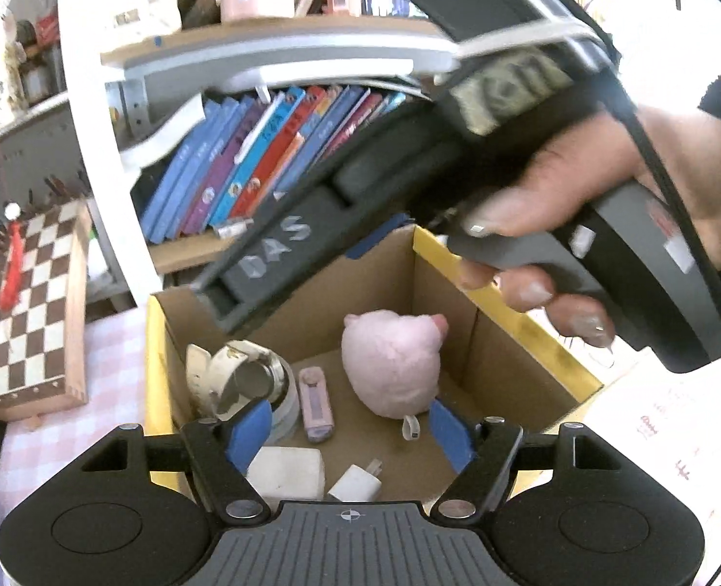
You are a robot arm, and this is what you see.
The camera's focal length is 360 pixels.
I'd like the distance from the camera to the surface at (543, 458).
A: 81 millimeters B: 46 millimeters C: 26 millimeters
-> A
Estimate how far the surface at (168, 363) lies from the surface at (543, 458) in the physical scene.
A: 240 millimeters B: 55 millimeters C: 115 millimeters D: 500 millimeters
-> A
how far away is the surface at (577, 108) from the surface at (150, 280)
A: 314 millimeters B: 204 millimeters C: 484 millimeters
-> C
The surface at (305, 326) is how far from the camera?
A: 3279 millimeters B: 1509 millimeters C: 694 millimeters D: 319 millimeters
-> D
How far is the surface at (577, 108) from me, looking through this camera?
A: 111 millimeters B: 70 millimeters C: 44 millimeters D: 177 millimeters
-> B
